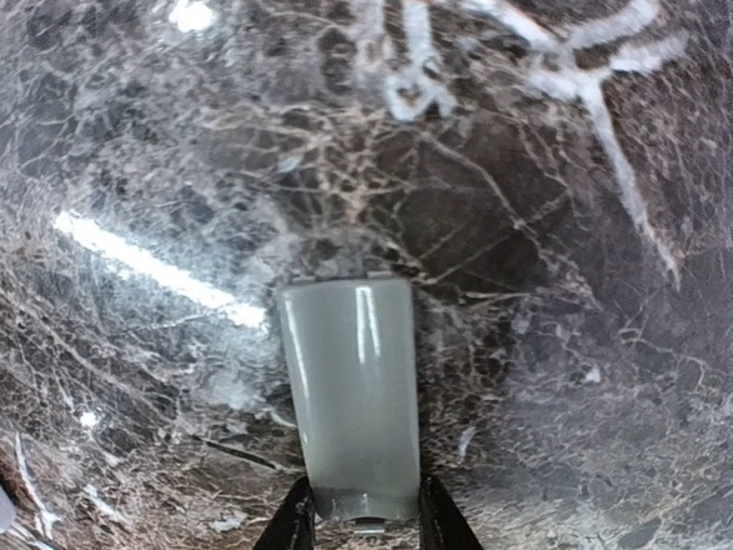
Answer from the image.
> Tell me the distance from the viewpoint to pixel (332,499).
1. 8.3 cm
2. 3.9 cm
1. 8.3 cm
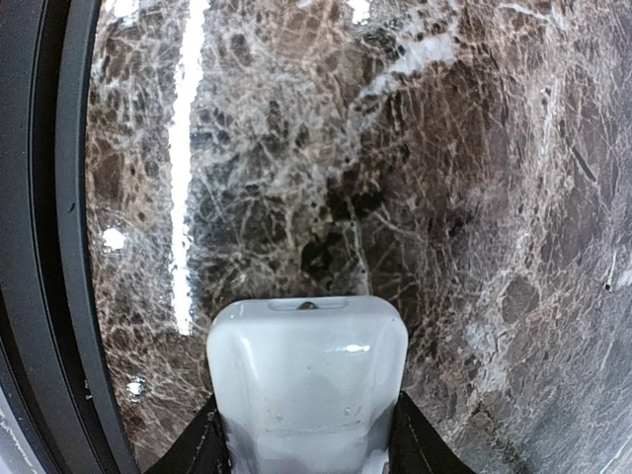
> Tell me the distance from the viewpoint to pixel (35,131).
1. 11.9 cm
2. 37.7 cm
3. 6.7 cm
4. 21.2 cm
3. 6.7 cm
